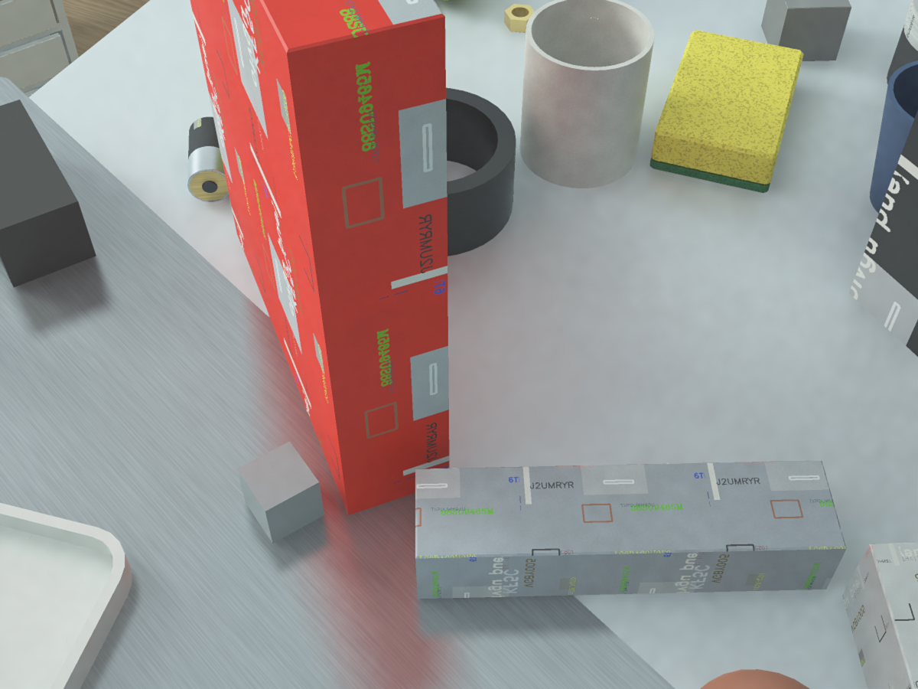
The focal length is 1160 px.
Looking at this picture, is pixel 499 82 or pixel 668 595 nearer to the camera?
pixel 668 595

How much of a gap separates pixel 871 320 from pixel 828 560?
7.12 inches

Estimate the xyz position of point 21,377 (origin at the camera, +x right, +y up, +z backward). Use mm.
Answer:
(-231, -18, -612)

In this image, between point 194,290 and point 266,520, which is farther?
point 194,290

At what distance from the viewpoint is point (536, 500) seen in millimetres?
518

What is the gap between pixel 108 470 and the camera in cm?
57.3

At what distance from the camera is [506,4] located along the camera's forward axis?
2.750 ft

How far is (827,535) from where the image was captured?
1.660 feet

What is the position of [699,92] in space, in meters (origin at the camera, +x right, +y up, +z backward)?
(0.150, 0.158, -0.723)

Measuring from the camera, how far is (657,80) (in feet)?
2.56

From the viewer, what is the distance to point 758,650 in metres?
0.51

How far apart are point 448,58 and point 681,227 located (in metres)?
0.22

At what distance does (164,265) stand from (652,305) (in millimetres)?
279

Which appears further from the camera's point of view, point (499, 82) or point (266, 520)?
point (499, 82)

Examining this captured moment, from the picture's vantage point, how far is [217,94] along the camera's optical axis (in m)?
0.57

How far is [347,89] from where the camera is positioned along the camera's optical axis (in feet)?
1.23

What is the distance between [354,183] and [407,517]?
0.21 metres
